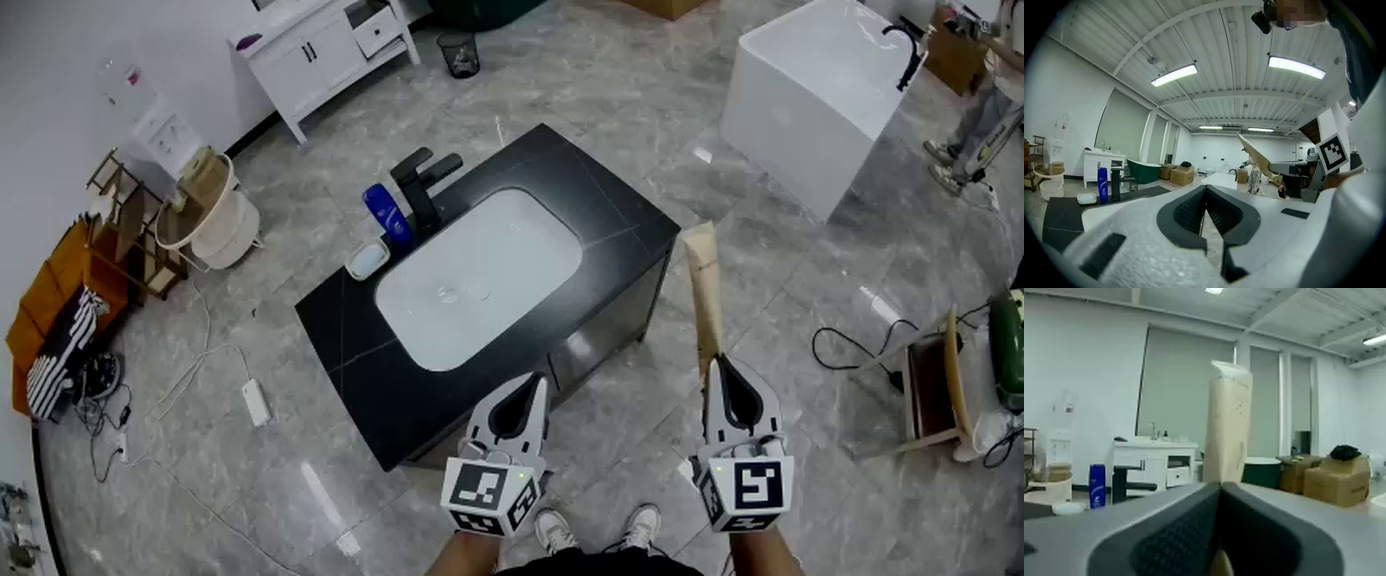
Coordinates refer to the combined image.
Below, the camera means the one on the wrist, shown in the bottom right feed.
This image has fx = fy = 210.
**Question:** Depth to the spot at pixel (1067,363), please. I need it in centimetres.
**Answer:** Around 262.8 centimetres

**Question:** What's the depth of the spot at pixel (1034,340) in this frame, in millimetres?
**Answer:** Around 2412 millimetres

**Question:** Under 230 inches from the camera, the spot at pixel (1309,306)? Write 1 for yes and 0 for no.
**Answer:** 1

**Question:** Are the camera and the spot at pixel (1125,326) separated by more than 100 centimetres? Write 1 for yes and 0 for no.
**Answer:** 1

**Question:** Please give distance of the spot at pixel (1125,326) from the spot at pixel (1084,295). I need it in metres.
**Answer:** Around 0.754 metres

